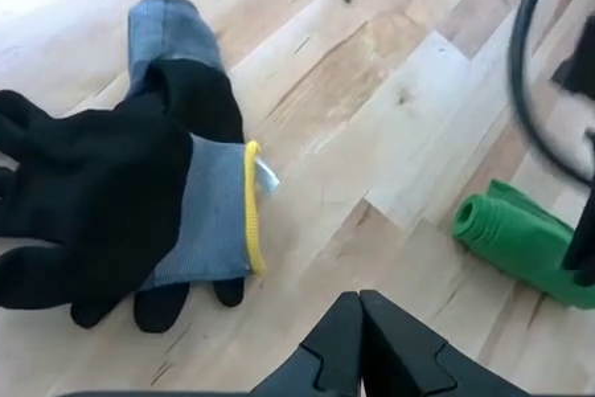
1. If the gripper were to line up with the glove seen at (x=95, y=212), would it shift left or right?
left
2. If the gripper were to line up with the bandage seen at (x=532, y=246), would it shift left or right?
right
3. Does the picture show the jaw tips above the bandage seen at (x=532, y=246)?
no
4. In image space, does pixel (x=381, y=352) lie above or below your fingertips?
below
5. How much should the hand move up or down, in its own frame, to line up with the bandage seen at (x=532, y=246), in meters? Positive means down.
0.053
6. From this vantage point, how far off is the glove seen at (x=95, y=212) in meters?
0.202
